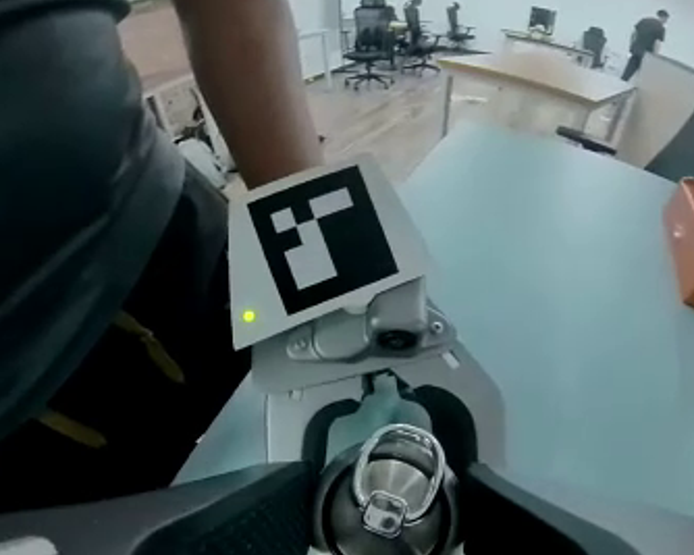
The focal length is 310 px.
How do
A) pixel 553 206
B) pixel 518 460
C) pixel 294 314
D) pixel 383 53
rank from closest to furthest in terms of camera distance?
pixel 294 314, pixel 518 460, pixel 553 206, pixel 383 53

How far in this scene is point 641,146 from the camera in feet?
3.954

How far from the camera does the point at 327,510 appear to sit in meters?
0.091

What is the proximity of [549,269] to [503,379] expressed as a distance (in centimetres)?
17.1

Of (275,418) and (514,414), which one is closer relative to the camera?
(275,418)

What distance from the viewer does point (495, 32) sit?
388.7cm

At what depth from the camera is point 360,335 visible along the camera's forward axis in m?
0.130

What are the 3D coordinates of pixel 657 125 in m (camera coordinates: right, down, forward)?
(1.499, -0.825, 1.044)

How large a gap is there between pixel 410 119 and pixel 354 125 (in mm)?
523

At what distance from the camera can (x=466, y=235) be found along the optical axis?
0.385 meters

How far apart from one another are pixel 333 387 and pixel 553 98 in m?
1.498

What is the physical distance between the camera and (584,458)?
0.181 metres

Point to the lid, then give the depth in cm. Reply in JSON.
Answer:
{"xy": [385, 510], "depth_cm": 7.4}

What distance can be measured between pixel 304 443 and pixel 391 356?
2.33 inches

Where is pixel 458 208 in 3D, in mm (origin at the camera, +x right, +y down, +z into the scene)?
(158, -101, 429)

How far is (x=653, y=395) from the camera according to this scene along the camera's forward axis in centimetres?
20.0

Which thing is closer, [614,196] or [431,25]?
[614,196]

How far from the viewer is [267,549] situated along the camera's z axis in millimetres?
61
